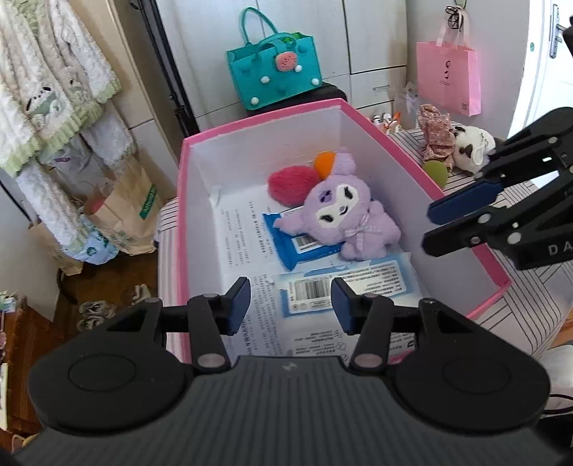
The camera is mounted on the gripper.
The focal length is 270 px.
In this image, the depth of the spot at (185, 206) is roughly 23 centimeters.
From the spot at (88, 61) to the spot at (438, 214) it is 106 centimeters.
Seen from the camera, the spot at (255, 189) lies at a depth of 37 centimeters.
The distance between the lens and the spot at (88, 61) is 60 centimeters.
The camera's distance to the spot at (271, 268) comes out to 29 centimeters.
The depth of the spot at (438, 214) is 17 centimeters.
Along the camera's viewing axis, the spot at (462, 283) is 18 centimeters out.
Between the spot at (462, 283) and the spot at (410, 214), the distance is 9 centimeters.
